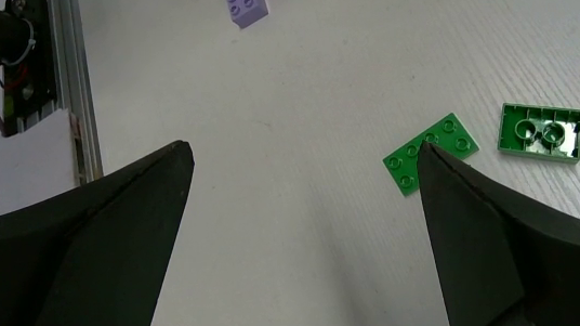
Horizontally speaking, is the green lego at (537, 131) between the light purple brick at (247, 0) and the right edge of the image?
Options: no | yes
yes
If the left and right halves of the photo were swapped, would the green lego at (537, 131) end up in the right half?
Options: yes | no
no
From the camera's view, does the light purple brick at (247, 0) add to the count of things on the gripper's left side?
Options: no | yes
yes
